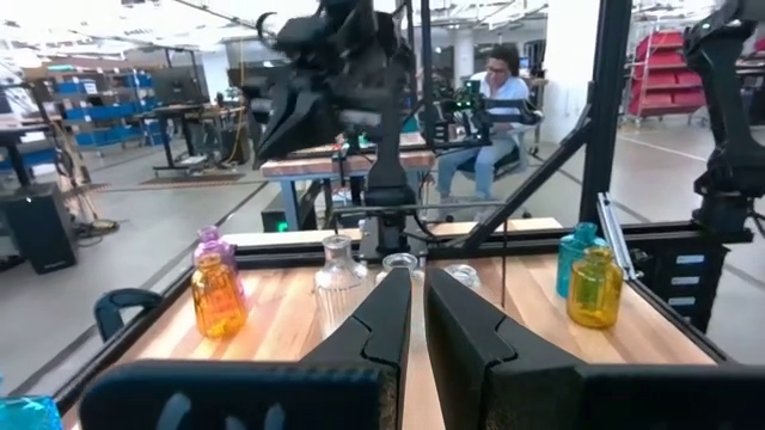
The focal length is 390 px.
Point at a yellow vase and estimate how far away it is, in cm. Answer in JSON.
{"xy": [595, 272], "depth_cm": 49.1}
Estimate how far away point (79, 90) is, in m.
5.207
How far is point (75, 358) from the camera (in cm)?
203.0
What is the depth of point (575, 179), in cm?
411.2
